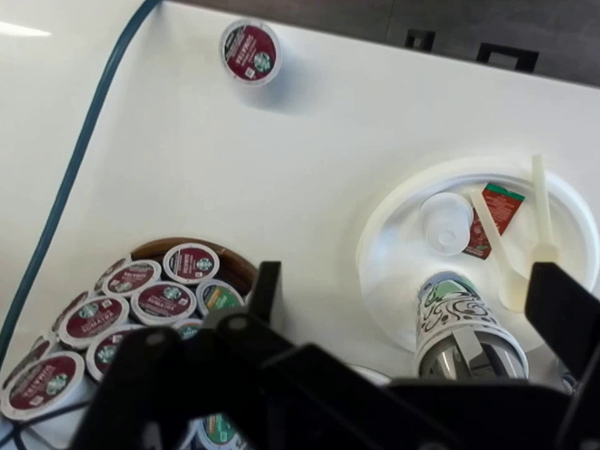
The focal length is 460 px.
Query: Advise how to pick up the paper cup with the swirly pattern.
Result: Hold it gently around its side so that the thin wall isn't crushed.
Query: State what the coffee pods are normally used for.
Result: They are used in a pod machine to brew single servings of coffee.
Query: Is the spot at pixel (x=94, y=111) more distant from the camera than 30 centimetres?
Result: Yes
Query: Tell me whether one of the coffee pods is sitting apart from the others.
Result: Yes, one pod sits alone on the white surface.
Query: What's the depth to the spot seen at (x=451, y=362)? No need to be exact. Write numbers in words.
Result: Thirty-two centimetres
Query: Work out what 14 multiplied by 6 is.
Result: 14 multiplied by 6 is 84.
